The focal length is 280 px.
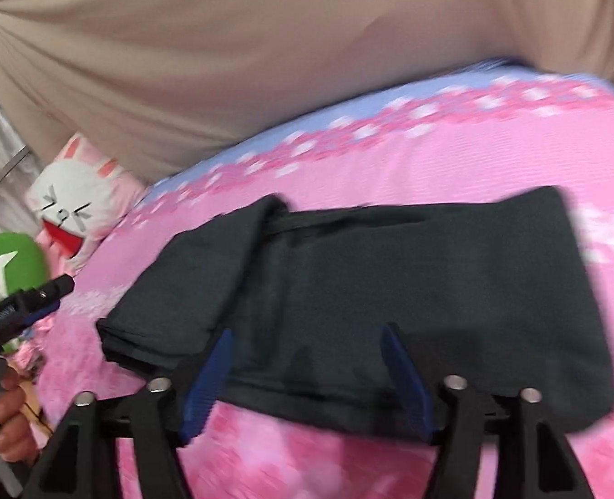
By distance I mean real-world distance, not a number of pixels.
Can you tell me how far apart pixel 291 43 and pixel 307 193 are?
10.45 inches

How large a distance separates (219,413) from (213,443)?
0.081 ft

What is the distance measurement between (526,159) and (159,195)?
74.8 cm

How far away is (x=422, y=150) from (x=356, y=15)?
0.246 metres

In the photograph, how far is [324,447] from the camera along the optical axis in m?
0.132

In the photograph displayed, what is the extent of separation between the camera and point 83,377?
285mm

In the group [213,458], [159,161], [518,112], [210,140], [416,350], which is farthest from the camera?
[159,161]

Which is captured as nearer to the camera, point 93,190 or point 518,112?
point 518,112

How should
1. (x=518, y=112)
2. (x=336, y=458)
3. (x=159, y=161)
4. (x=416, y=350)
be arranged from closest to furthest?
(x=416, y=350) < (x=336, y=458) < (x=518, y=112) < (x=159, y=161)

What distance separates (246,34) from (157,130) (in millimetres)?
348

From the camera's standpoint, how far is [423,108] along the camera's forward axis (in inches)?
13.37

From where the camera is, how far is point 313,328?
0.176m

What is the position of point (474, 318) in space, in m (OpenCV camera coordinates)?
(0.092, 0.038, 0.131)

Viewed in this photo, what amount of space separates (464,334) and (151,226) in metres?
0.571

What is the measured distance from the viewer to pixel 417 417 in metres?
0.065

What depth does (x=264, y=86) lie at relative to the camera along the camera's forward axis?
0.443 meters

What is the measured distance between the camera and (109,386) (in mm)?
249

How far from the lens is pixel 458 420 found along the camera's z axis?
0.174ft

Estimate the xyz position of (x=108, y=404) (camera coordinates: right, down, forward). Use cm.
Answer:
(-6.2, 4.8, 6.1)

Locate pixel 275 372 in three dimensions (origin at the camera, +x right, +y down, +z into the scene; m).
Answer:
(-0.020, 0.078, 0.164)

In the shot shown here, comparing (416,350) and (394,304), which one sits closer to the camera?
(416,350)

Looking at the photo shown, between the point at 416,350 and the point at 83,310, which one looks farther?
the point at 83,310

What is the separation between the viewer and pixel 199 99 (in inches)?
18.65
